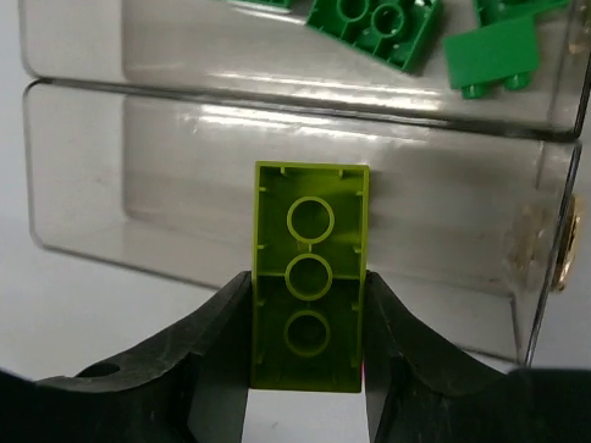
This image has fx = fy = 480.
* **the yellow-green lego near (311, 220) to the spot at (520, 260) dist:** 3.7in
* **the spot at (187, 239) vs the yellow-green lego near (311, 220) farther:** the spot at (187, 239)
* **the spot at (309, 228) depth from viewpoint:** 5.3in
* **the spot at (309, 228) ↔ the spot at (557, 344) distance:** 5.9in
* **the spot at (546, 97) → the spot at (397, 192) length:** 3.0in
* **foreground pick, the spot at (397, 192) vs the spot at (520, 260):** the spot at (520, 260)
